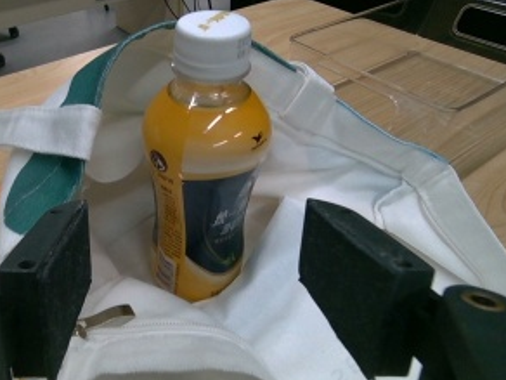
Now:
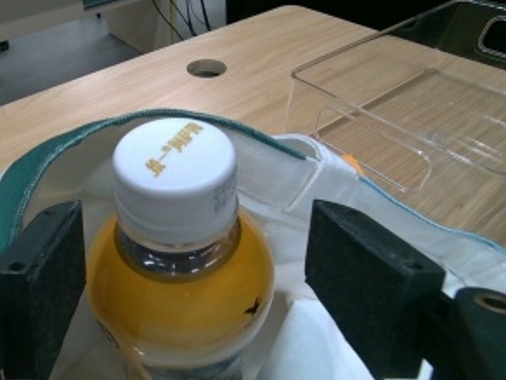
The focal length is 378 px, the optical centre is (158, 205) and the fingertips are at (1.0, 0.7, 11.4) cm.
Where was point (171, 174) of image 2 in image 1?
[213, 31]
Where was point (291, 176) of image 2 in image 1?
[286, 85]
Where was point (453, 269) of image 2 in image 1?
[408, 180]
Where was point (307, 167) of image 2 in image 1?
[297, 79]
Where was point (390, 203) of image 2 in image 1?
[360, 122]
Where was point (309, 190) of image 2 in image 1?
[298, 99]
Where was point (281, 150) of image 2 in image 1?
[280, 62]
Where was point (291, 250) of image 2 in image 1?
[284, 155]
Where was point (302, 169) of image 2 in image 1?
[294, 80]
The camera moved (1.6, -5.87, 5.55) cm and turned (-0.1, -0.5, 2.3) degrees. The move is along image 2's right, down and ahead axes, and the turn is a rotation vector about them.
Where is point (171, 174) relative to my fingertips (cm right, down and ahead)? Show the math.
In image 1: (213, 31)
Lens distortion: small
Without the rotation = (213, 31) rotated by (0.1, 0.5, -2.3) degrees = (209, 28)
Shift in y = 28 - 174 = -146 px
Pixels from centre = 28 - 205 = -177 px
Depth = (focal length * move down - pixels from centre * move ahead) / shift = (378 * (-5.87) - (-177) * 5.55) / (-146) = (-2218.86 - (-982.35)) / (-146) = -1236.51 / (-146) = 8.5 cm
Right of the camera = (x - centre x) * depth / focal length = (171 - 158) * 8.5 / 378 = 0.3 cm
Down from the camera = (y - centre y) * depth / focal length = (174 - 205) * 8.5 / 378 = -0.7 cm
From the fingertips = (right, down, depth) - fingertips = (0.3, -0.7, 8.5) - (1.0, 0.7, 11.4) = (-0.7, -1.4, -2.9) cm
Between the fingers? no
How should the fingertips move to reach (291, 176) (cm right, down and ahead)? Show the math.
In image 1: (286, 85)
Lens distortion: small
Without the rotation = (286, 85) rotated by (0.1, 0.5, -2.3) degrees = (285, 79)
Shift in y = 79 - 176 = -97 px
Pixels from centre = 79 - 205 = -126 px
Depth = (focal length * move down - pixels from centre * move ahead) / shift = (378 * (-5.87) - (-126) * 5.55) / (-97) = (-2218.86 - (-699.3)) / (-97) = -1519.56 / (-97) = 15.7 cm
Right of the camera = (x - centre x) * depth / focal length = (291 - 158) * 15.7 / 378 = 5.5 cm
Down from the camera = (y - centre y) * depth / focal length = (176 - 205) * 15.7 / 378 = -1.2 cm
From the fingertips = (right, down, depth) - fingertips = (5.5, -1.2, 15.7) - (1.0, 0.7, 11.4) = (4.5, -1.9, 4.3) cm
Between the fingers? no
